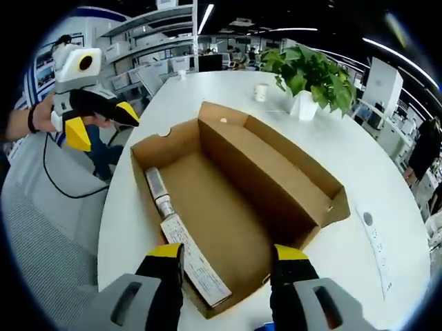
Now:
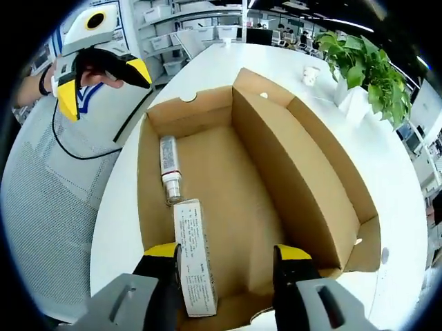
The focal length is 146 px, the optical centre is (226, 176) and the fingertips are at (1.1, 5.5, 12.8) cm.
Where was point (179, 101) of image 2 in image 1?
[157, 136]
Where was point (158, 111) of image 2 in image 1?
[140, 147]
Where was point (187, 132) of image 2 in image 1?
[166, 162]
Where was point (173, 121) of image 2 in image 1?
[154, 154]
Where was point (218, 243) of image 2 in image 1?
[208, 247]
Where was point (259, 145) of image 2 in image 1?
[229, 161]
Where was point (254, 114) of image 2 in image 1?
[219, 137]
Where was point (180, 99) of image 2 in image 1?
[158, 135]
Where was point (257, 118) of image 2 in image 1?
[223, 141]
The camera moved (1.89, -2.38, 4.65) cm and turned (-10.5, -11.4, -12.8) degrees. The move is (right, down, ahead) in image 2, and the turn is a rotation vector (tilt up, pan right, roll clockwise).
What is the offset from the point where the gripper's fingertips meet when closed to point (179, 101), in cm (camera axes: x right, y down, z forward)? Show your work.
Match in image 1: (157, 136)
Lens distortion: noticeable, but triangulation still works here
Corrected for the turn = (157, 136) rotated by (10.5, 11.4, 12.8) degrees = (199, 98)
Parallax in x = 199 - 179 = 20 px
Pixels from centre = 199 - 226 = -27 px
Depth = (focal length * move right - pixels from centre * move ahead) / parallax = (146 * 1.89 - (-27) * 4.65) / 20 = (275.94 - (-125.55)) / 20 = 401.49 / 20 = 20.1 cm
Right of the camera ~ -7.6 cm
Down from the camera ~ -12.1 cm
From the fingertips = (right, down, depth) - fingertips = (-7.6, -12.1, 20.1) - (1.1, 5.5, 12.8) = (-8.7, -17.6, 7.3) cm
Between the fingers? no
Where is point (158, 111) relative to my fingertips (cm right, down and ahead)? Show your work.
Match in image 1: (140, 147)
Lens distortion: noticeable, but triangulation still works here
Corrected for the turn = (140, 147) rotated by (10.5, 11.4, 12.8) degrees = (182, 107)
Parallax in x = 182 - 158 = 24 px
Pixels from centre = 182 - 226 = -44 px
Depth = (focal length * move right - pixels from centre * move ahead) / parallax = (146 * 1.89 - (-44) * 4.65) / 24 = (275.94 - (-204.6)) / 24 = 480.54 / 24 = 20.0 cm
Right of the camera ~ -11.0 cm
Down from the camera ~ -10.6 cm
From the fingertips = (right, down, depth) - fingertips = (-11.0, -10.6, 20.0) - (1.1, 5.5, 12.8) = (-12.1, -16.1, 7.2) cm
Between the fingers? no
